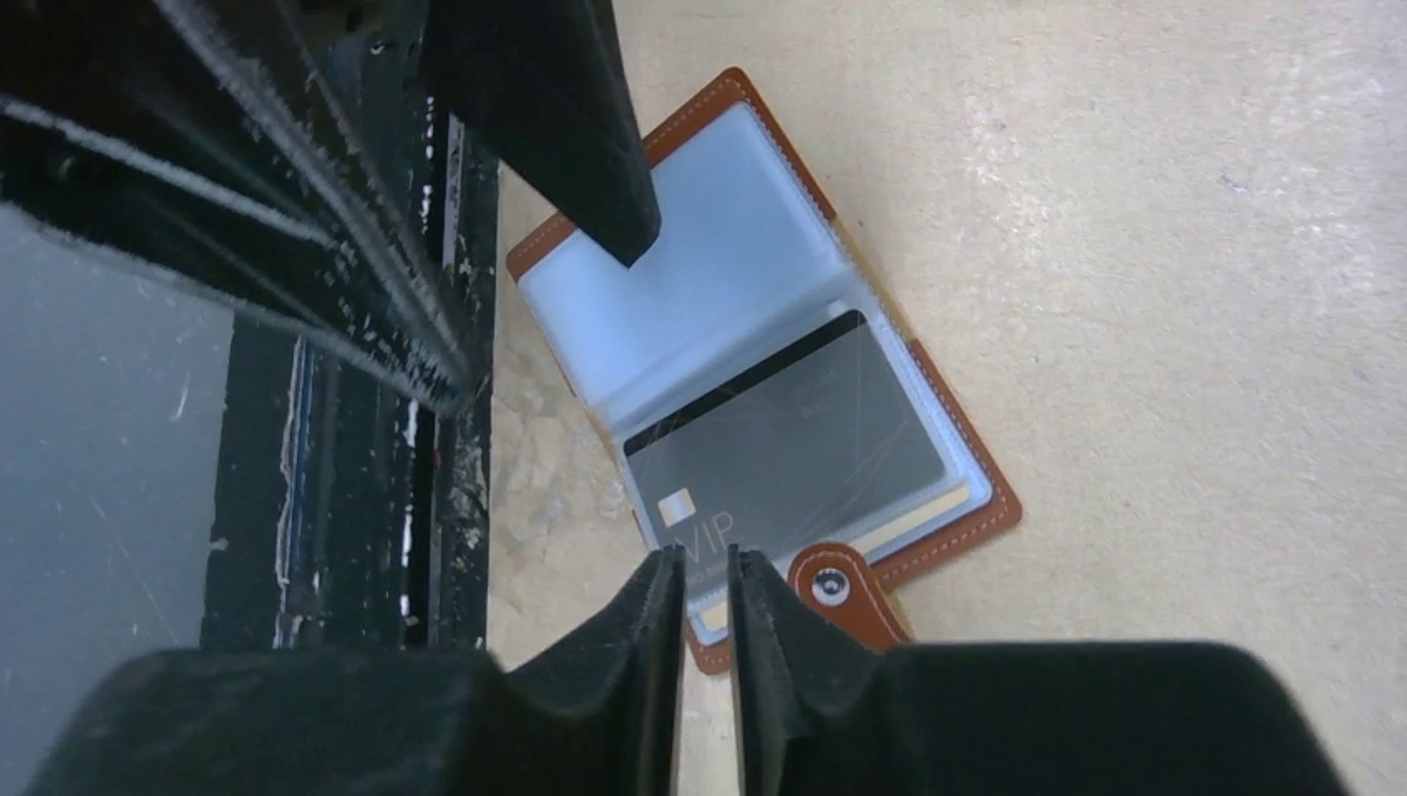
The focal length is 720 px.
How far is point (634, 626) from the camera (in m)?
0.093
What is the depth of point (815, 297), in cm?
21.1
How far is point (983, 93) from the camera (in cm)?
21.2
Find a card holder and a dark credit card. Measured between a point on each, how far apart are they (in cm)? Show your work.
Card holder: pixel (705, 339), depth ≈ 22.1 cm
Dark credit card: pixel (798, 448), depth ≈ 20.6 cm
Offset in the image plane ≈ 4.2 cm
Depth offset = 22.1 - 20.6 = 1.5 cm
Distance = sqrt(offset in the image plane^2 + depth offset^2) = sqrt(4.2^2 + 1.5^2) = 4.5 cm
